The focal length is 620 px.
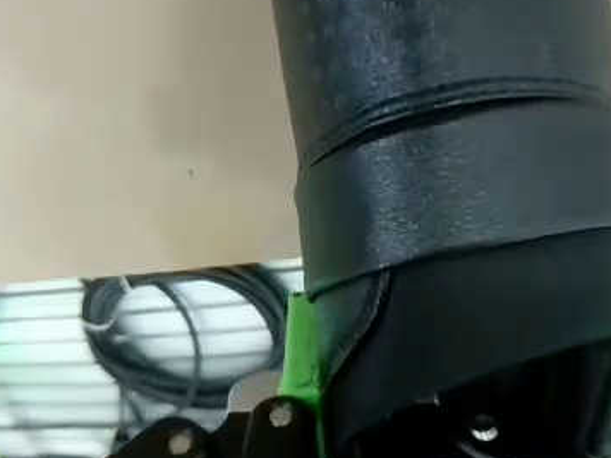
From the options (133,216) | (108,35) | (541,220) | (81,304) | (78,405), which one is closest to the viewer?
(541,220)

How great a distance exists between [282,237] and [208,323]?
9.94 inches

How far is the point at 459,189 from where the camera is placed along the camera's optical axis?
3.49 inches

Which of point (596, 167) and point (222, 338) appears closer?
point (596, 167)

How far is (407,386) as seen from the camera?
0.09 meters

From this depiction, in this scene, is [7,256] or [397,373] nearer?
[397,373]

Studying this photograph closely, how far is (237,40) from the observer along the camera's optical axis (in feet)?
0.74

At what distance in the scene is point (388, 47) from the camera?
0.310ft

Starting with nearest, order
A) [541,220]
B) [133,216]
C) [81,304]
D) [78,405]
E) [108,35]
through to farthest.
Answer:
[541,220] → [108,35] → [133,216] → [81,304] → [78,405]

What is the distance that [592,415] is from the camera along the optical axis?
9.9cm

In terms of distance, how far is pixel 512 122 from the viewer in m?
0.09

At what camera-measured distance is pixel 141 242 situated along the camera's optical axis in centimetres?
28.5

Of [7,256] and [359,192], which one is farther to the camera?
[7,256]

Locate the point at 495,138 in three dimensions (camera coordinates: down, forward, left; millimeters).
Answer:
(-13, 88, -28)

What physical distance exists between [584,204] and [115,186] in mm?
220

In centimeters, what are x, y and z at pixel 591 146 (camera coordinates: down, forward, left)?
(-1.2, 8.9, -4.4)

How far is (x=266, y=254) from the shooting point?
11.22 inches

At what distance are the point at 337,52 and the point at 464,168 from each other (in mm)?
30

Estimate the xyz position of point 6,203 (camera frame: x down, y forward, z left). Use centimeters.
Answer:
(-1.1, 27.6, 14.4)

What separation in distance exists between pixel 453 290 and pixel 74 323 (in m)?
0.49

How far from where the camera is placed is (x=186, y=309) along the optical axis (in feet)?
1.64

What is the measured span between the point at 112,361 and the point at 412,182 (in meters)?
0.48
